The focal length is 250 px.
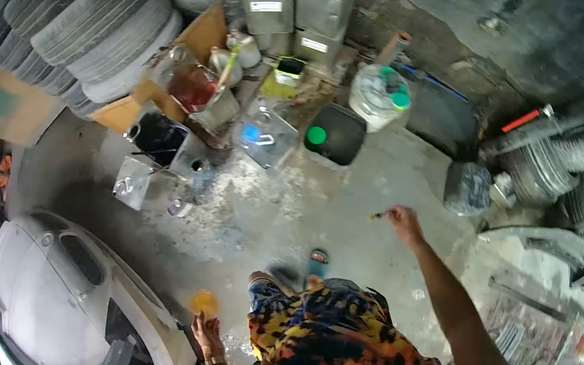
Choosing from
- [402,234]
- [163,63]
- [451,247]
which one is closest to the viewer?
[402,234]

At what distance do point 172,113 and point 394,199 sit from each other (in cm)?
141.4

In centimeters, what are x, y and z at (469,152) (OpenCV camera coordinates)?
(123.9, -23.6, 142.6)

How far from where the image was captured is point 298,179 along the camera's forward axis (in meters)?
1.428

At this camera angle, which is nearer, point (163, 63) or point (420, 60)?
point (163, 63)

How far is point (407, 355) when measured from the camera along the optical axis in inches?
9.66

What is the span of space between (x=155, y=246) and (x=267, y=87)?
1.238 metres

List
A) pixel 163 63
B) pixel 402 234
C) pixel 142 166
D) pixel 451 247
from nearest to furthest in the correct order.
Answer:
pixel 402 234 < pixel 163 63 < pixel 142 166 < pixel 451 247

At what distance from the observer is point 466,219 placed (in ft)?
4.401

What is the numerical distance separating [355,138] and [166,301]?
5.285 feet

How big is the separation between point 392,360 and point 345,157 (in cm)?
117.7

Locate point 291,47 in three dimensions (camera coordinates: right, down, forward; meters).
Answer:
(-0.016, -0.825, 1.365)

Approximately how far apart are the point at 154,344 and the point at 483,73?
2.564m

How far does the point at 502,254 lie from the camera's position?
4.062 ft

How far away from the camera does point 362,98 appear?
1146 mm

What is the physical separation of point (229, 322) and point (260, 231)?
2.000ft

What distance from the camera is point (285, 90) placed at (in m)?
1.467

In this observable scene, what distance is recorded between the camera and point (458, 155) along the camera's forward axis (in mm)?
1424

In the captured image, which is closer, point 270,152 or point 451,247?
point 270,152

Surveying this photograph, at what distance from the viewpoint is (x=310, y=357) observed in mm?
313

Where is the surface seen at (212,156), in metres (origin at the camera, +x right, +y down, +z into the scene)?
(-0.471, -0.160, 1.433)

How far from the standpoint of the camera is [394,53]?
1.275m

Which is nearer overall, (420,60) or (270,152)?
(270,152)
